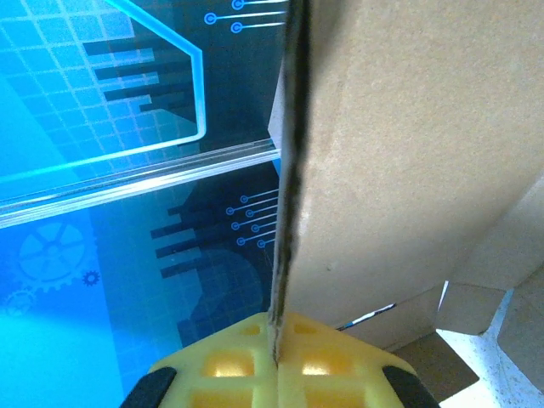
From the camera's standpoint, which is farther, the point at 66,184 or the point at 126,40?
the point at 66,184

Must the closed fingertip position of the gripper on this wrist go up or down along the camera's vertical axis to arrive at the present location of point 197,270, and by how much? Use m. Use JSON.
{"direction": "down", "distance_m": 0.091}

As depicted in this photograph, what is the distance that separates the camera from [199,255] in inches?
26.57

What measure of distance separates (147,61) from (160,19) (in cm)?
6.9

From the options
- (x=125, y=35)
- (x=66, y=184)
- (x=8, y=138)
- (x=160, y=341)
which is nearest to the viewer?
(x=125, y=35)

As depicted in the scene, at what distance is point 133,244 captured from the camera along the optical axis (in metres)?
0.66

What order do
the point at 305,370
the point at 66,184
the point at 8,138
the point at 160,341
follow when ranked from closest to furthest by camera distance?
the point at 305,370, the point at 8,138, the point at 160,341, the point at 66,184

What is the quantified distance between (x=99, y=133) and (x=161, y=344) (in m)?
0.39

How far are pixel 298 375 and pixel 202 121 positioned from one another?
24.91 inches

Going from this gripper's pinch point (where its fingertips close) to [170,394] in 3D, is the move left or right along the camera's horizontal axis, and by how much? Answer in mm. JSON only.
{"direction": "left", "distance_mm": 19}

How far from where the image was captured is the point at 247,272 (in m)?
0.68

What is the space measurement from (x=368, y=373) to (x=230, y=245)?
0.64 meters

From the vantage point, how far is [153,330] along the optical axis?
603 mm

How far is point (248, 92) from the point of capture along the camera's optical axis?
0.61 metres

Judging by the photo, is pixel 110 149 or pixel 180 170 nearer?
pixel 110 149

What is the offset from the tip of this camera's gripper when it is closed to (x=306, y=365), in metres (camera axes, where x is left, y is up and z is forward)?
(-0.006, 0.001, -0.022)

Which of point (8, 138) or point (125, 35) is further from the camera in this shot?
point (8, 138)

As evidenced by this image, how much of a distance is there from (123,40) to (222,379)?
49.7 centimetres

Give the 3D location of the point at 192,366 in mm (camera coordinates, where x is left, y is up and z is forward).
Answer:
(16, -31, 64)

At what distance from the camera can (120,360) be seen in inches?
22.64

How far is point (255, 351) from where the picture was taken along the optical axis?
0.07m

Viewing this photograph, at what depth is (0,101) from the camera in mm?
457

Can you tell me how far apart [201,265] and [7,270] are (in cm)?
35.2

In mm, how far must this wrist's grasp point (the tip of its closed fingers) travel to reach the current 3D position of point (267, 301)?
583

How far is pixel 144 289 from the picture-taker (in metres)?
0.63

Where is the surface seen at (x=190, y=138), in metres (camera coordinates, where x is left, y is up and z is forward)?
(0.168, 0.140, 0.678)

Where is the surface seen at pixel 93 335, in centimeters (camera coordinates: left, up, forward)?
(31.9, -22.7, 58.6)
